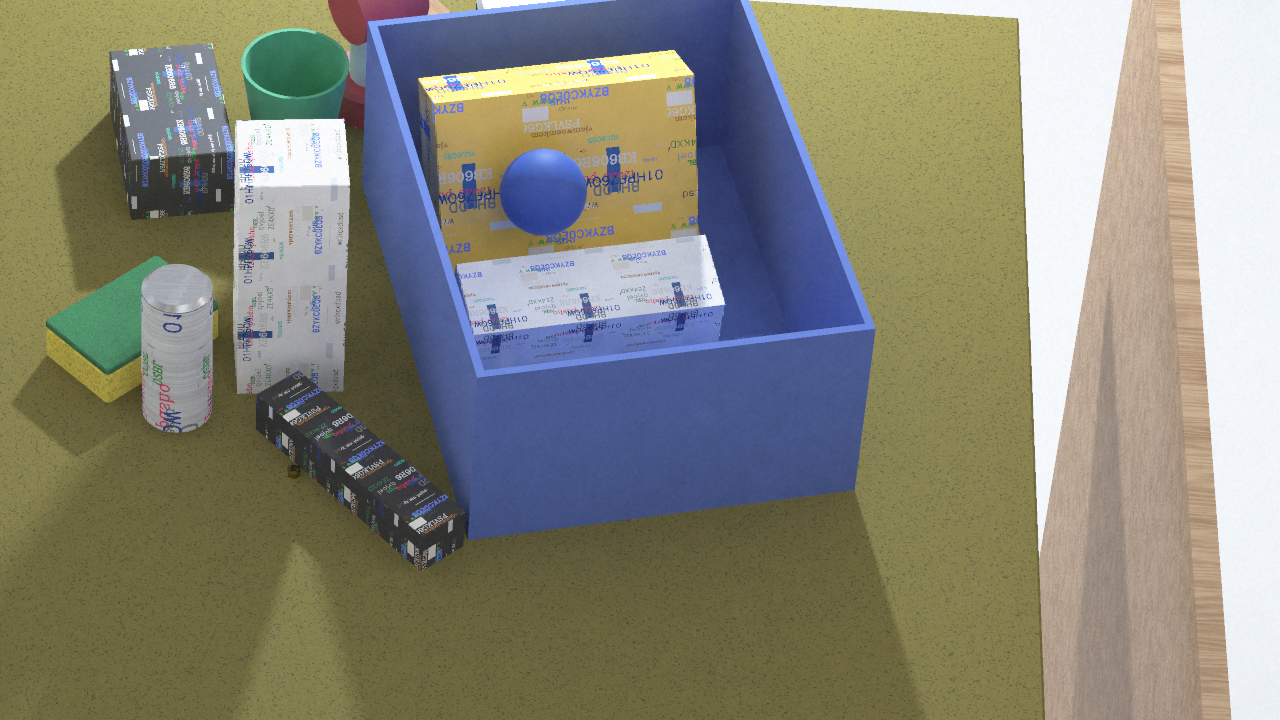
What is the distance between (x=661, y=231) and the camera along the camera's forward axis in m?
4.099

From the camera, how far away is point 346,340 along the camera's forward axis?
407.6cm

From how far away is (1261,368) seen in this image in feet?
16.917

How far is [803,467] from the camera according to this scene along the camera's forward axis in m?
3.963

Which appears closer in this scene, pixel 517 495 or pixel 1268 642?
pixel 517 495

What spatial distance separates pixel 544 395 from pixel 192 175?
0.442m

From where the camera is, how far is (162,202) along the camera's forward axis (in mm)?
4151

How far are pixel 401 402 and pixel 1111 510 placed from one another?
643mm

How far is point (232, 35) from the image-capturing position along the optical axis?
4325 millimetres

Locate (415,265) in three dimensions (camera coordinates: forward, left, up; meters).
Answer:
(4.010, 0.171, 0.072)

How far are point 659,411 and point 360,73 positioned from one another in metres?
0.498

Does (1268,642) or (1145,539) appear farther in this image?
(1268,642)

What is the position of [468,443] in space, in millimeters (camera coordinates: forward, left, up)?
(3880, 126, -61)

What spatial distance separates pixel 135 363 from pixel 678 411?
0.429 meters

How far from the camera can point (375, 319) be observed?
409.5 cm

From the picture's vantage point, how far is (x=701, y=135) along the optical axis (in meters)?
4.249
